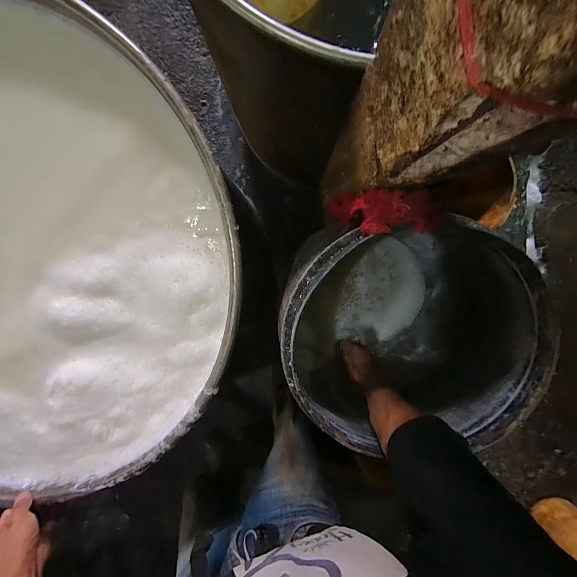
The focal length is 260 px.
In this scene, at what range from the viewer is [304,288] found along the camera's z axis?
43.0cm

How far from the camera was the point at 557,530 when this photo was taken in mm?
1327

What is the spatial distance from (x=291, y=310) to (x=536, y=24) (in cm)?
37.5

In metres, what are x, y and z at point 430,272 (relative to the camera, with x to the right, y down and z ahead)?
(0.363, -0.042, 0.676)

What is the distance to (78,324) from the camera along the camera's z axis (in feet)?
1.40

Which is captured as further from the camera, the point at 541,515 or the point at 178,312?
the point at 541,515

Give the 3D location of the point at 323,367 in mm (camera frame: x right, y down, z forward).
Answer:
(95, 213, 718)

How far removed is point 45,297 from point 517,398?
803mm

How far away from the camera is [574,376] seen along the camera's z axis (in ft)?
4.52

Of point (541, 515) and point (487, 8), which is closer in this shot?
point (487, 8)

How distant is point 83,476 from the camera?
0.46 metres

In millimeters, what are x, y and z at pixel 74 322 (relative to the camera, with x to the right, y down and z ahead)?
(-343, 55, 424)

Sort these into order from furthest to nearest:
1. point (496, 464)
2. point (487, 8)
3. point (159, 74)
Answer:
point (496, 464)
point (159, 74)
point (487, 8)

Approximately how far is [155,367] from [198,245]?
216 millimetres

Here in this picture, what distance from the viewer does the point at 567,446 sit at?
131.1cm

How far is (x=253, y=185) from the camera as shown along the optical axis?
44.73 inches

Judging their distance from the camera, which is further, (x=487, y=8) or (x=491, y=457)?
(x=491, y=457)

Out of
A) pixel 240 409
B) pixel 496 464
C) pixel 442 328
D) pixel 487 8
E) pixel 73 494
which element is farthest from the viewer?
pixel 496 464

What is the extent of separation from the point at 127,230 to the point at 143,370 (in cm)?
22.9

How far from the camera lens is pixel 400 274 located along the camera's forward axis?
66.5 cm

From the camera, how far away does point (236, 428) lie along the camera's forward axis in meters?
1.17

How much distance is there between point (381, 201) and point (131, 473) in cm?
57.4

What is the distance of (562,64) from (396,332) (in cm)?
64.2
